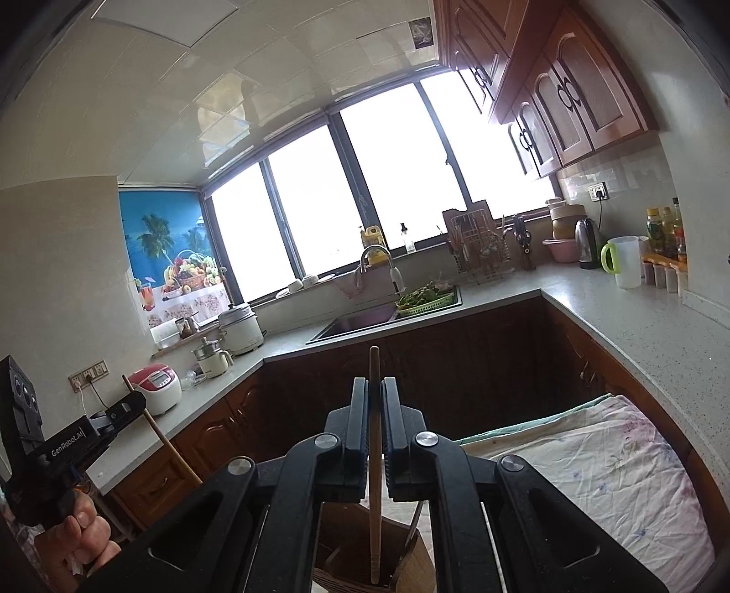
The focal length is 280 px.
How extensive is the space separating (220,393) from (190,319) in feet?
2.634

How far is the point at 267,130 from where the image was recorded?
1736 mm

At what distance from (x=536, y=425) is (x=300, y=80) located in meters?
1.958

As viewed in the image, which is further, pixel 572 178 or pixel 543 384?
pixel 572 178

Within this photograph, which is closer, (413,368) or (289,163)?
(413,368)

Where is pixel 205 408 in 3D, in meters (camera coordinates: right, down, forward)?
(-0.723, 0.420, 1.029)

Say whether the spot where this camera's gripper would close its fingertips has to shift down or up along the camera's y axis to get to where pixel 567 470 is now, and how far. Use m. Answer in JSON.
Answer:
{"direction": "down", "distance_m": 0.206}

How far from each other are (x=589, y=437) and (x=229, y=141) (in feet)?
8.036

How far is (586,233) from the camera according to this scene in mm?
925

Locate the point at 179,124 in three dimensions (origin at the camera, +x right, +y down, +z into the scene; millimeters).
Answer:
(-1138, -1119, 1085)

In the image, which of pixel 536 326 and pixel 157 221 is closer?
pixel 536 326

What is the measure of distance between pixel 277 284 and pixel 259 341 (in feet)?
1.901

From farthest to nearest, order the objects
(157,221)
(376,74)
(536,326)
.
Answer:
(157,221)
(376,74)
(536,326)

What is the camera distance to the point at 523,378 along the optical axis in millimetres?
1122

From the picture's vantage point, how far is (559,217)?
3.759 feet

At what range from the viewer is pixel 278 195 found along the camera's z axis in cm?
198.9

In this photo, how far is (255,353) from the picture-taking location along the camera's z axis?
1647mm

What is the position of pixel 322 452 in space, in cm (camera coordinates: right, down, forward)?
(-1.4, 3.9, 7.1)

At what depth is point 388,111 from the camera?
1611 millimetres

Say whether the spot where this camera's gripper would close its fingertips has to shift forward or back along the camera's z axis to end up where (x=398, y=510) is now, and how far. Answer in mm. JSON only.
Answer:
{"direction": "forward", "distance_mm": 238}

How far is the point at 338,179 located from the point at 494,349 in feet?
5.022

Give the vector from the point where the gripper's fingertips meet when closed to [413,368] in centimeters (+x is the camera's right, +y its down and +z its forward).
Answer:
(19.2, 21.9, 112.9)

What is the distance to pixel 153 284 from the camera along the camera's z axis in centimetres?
149.5

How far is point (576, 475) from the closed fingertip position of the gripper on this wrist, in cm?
40.1

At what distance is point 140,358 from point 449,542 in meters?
1.785

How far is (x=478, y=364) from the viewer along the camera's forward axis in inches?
45.86

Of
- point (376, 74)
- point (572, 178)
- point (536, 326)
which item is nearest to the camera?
point (536, 326)
